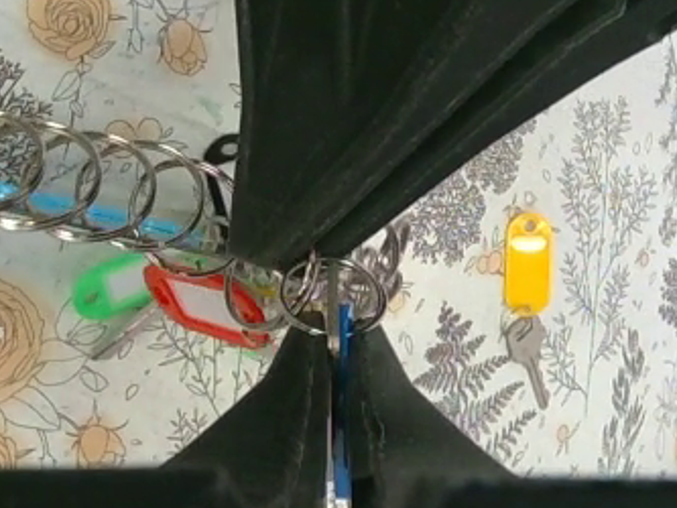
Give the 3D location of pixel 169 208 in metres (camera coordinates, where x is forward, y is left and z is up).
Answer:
(0.271, 0.057, 0.016)

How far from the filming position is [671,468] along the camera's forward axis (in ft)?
1.55

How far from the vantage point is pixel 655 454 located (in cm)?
46.2

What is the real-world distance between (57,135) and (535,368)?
25.2cm

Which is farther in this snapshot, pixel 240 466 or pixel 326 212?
pixel 326 212

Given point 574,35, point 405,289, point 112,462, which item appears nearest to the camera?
point 574,35

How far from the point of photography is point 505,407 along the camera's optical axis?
384 millimetres

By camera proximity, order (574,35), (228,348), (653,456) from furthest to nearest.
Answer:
(653,456) > (228,348) > (574,35)

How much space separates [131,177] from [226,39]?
0.198 ft

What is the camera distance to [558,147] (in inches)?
15.15

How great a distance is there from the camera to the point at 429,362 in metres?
0.35

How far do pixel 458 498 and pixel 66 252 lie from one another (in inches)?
9.50

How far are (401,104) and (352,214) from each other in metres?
0.03

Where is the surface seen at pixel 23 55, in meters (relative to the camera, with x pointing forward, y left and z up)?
(0.242, 0.096, 0.061)

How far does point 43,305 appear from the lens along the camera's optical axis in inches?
10.02

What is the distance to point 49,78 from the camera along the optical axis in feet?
0.81

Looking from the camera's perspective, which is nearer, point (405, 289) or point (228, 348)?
point (228, 348)

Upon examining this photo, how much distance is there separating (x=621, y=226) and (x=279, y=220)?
0.33 metres

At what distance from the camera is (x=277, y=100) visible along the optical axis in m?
0.14

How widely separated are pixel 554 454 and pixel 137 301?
24.2 centimetres

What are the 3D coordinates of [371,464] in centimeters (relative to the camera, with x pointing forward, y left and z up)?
(8.0, -0.3, -2.1)

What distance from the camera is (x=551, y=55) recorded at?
11.5 centimetres
